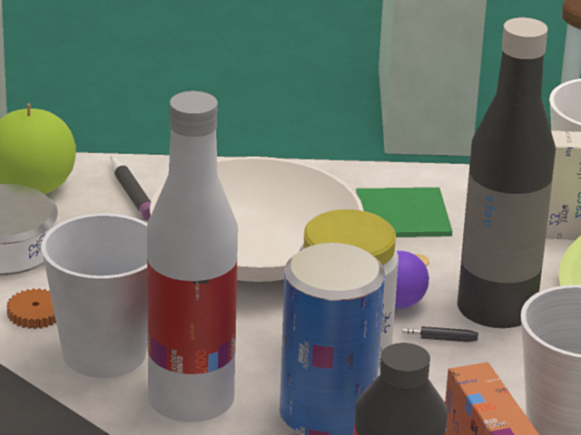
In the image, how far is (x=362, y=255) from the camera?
4.419 feet

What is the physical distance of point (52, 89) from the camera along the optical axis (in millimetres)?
3781

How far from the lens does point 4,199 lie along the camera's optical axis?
5.121 ft

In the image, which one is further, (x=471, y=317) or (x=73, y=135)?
(x=73, y=135)

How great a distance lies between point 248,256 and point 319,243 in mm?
168

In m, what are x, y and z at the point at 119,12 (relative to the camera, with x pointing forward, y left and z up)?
(4.071, 0.342, 0.411)

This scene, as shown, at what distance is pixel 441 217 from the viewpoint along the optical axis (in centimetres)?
161.7

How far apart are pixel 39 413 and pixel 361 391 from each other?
0.22 meters

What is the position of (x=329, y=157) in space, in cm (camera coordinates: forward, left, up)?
(359.6, -6.8, 10.7)

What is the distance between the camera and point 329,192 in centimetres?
159.8

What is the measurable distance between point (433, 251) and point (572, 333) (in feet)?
0.72

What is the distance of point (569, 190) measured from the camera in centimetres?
158.1

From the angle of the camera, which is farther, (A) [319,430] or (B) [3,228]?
(B) [3,228]

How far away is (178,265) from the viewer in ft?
4.34

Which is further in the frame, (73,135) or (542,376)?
(73,135)

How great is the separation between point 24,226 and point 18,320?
87 millimetres

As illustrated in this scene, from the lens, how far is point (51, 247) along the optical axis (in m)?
1.42

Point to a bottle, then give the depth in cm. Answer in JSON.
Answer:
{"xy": [192, 273], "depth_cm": 132.3}
